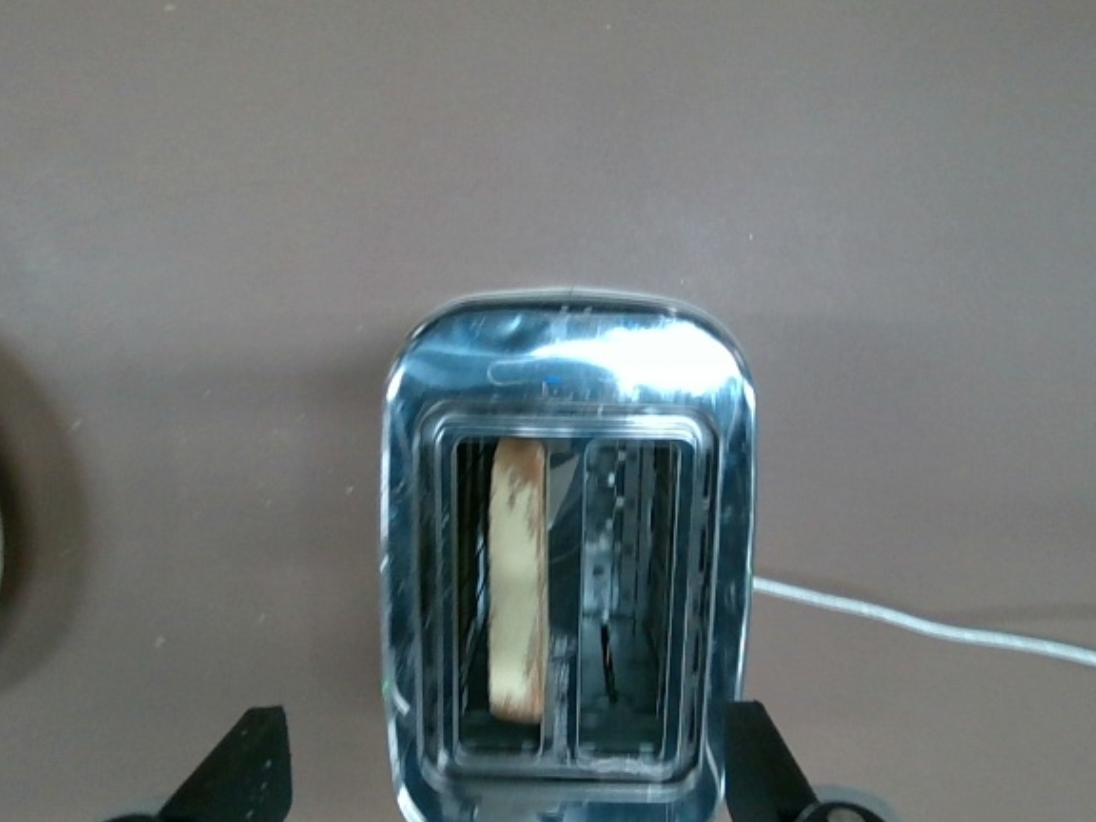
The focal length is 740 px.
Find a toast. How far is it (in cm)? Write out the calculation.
Location: (518, 581)
Endpoints: (517, 438), (517, 722)
Span in pixels = 722 - 438 = 284 px
Actual span ≈ 11.9 cm
Depth = focal length * actual span / span in pixels = 740 * 11.9 / 284 = 31.0 cm
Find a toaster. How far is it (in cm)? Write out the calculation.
Location: (569, 569)
Endpoints: (380, 573), (753, 583)
Span in pixels = sqrt((753 - 380)^2 + (583 - 573)^2) = 373 px
Actual span ≈ 15.4 cm
Depth = focal length * actual span / span in pixels = 740 * 15.4 / 373 = 30.6 cm
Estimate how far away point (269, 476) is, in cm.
47.9
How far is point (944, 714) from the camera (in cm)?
50.0
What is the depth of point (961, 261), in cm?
45.0
